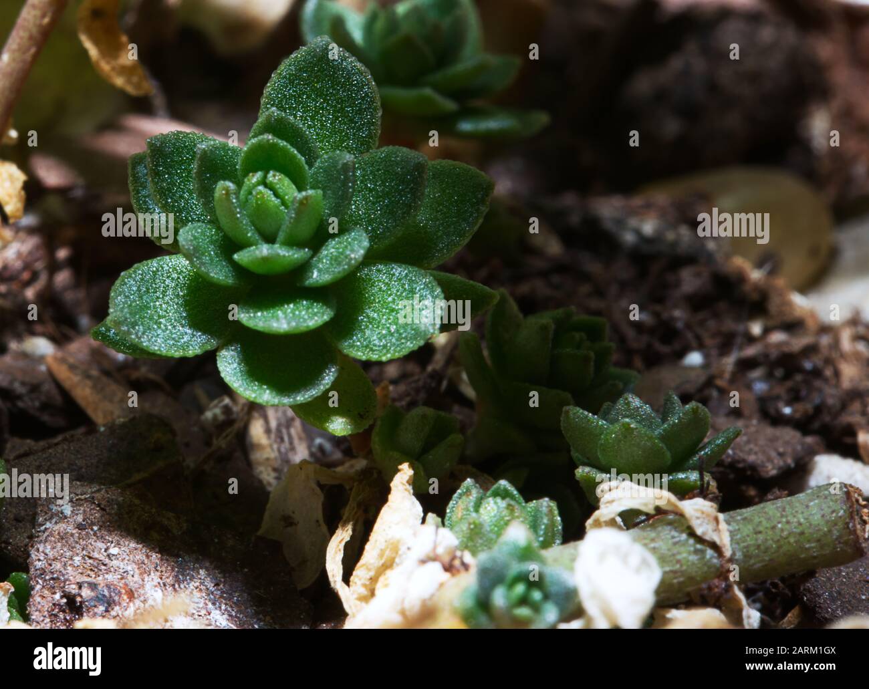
The fuzzy textured leaf at x=327, y=97 lies at roughly 106 millimeters from the camera.
The papery white dried leaf at x=614, y=579 lies at roughly 89 millimeters from the camera.
The piece of bark at x=151, y=567 lies at roughly 106 millimeters from the camera.
The succulent rosette at x=298, y=243 lies at roughly 103 millimeters from the camera.
The fleshy green leaf at x=170, y=307 lies at roughly 103 millimeters from the camera.
